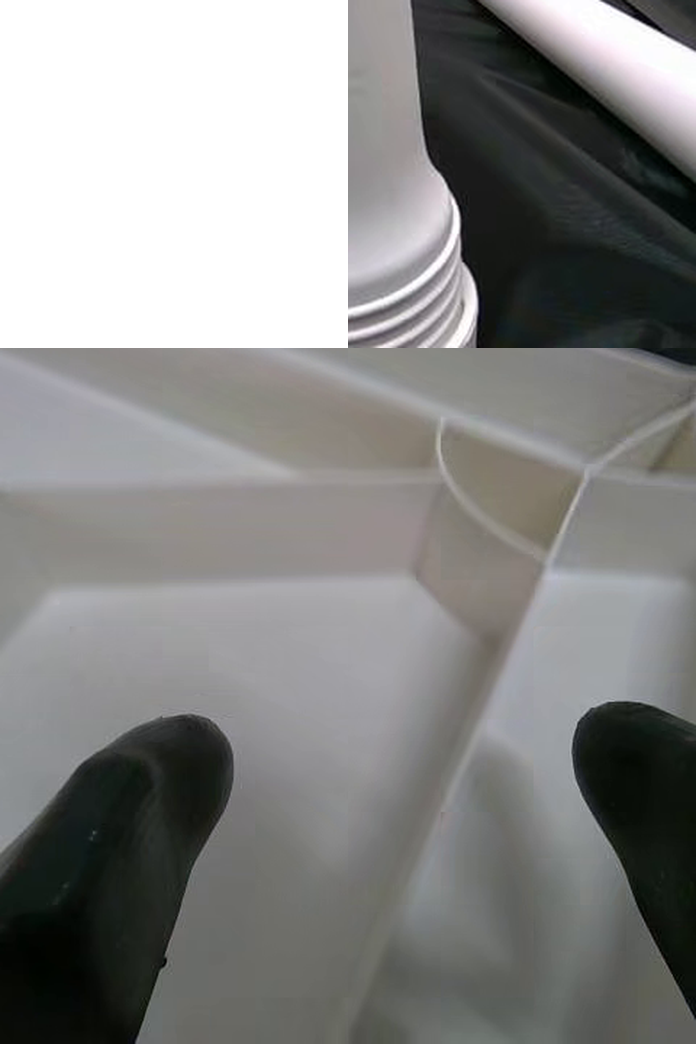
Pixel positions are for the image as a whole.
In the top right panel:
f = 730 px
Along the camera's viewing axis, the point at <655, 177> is 0.230 meters out.
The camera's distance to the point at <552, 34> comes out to 0.292 meters.
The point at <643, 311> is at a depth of 0.173 meters.
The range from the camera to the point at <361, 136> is 0.096 meters.
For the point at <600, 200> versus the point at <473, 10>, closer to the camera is the point at <600, 200>.
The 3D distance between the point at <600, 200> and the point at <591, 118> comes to 0.054 meters.
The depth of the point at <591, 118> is 0.262 meters.
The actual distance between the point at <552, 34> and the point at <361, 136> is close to 0.205 meters.
